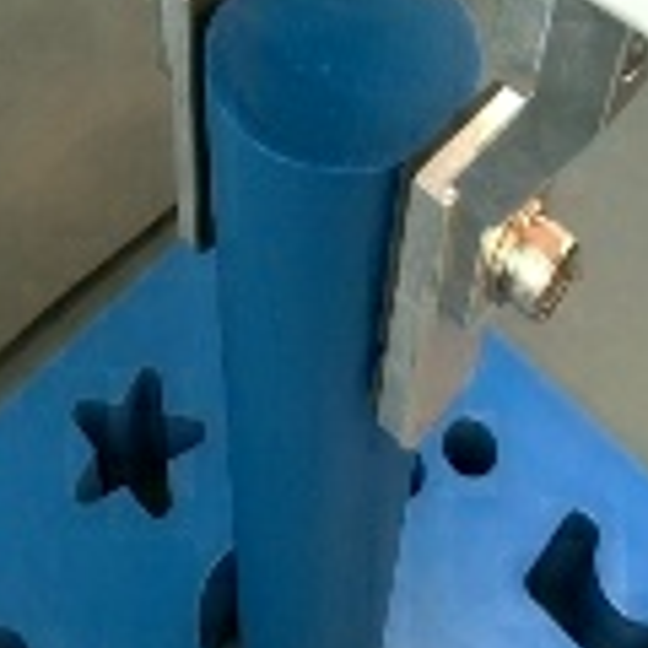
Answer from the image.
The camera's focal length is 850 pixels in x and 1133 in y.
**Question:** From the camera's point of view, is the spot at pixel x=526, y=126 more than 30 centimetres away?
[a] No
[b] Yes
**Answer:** a

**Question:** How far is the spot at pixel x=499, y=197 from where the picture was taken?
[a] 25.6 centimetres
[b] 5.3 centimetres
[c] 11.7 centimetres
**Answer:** c

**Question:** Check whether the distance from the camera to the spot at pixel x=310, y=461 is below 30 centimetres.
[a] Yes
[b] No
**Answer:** a

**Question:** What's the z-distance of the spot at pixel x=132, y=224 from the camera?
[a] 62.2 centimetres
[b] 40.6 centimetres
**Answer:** b

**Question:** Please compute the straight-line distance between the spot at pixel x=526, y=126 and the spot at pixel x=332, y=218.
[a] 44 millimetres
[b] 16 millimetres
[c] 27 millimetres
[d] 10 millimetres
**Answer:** c

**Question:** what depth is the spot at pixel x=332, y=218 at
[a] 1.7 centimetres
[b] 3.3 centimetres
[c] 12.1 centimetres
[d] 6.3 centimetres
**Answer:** c

